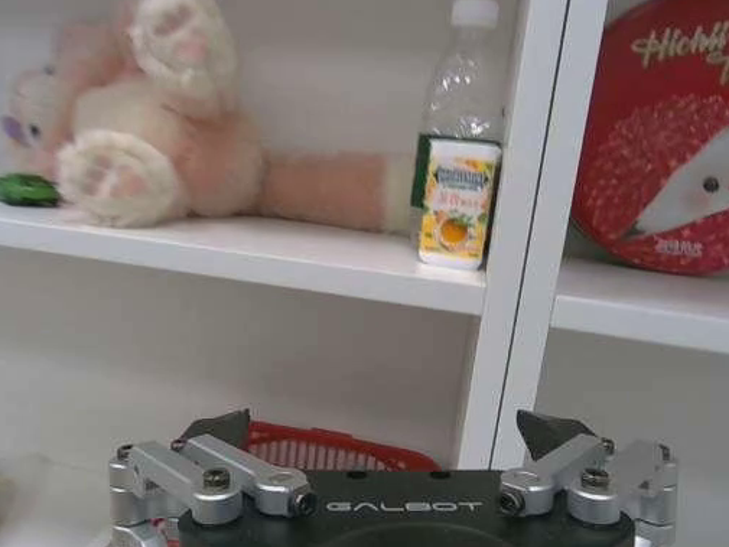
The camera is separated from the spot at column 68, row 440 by 68.6 cm.
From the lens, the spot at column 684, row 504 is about 56.2 cm away.
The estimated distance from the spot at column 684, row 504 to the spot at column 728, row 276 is 24.3 cm.
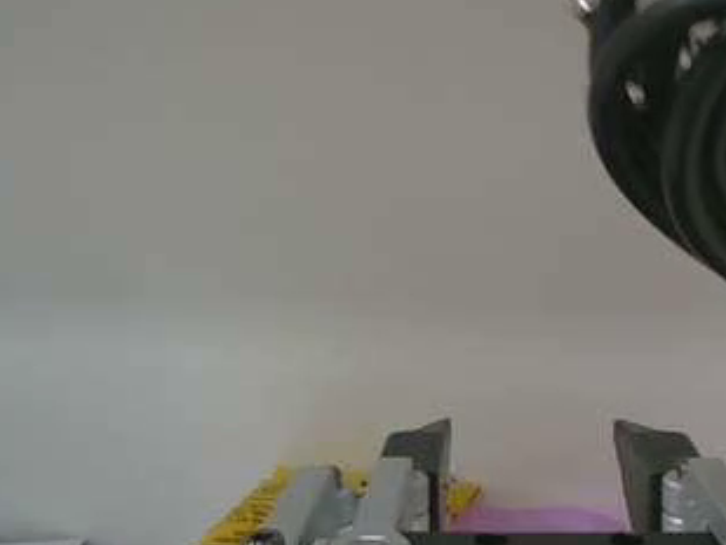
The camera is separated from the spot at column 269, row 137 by 46.8 cm.
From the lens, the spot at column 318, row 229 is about 47.1 cm away.
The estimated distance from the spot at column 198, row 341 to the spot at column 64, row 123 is 13.4 cm.
